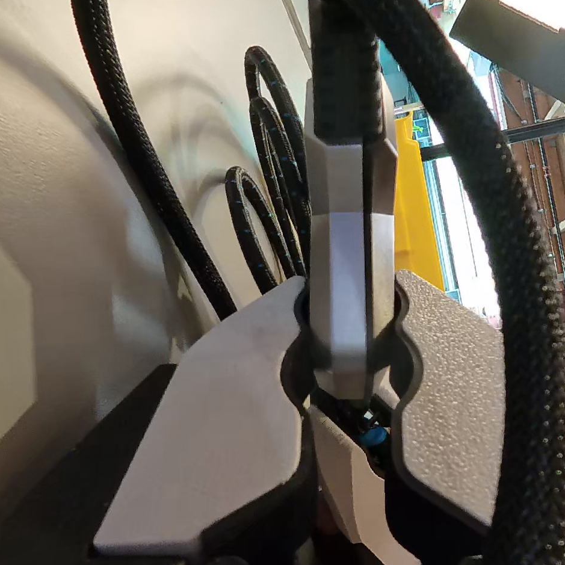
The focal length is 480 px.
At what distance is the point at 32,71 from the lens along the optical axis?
0.119 metres

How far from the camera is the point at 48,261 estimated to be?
0.110 metres

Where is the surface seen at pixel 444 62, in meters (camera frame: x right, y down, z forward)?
(0.022, -0.029, 0.064)

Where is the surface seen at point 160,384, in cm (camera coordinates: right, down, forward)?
(-2.1, 1.9, 9.2)

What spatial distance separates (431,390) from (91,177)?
98 millimetres

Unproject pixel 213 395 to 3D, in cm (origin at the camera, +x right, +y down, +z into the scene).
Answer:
(-1.1, 2.1, 8.8)

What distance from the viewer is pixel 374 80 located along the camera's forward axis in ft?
0.279

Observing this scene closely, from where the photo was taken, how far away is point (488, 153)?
0.061m

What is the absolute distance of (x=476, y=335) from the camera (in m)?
0.095

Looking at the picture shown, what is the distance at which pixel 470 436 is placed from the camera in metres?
0.072

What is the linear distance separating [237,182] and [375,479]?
12.9 cm

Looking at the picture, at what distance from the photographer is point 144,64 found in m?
0.174

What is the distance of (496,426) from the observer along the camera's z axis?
73mm

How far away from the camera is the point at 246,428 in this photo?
0.080 metres
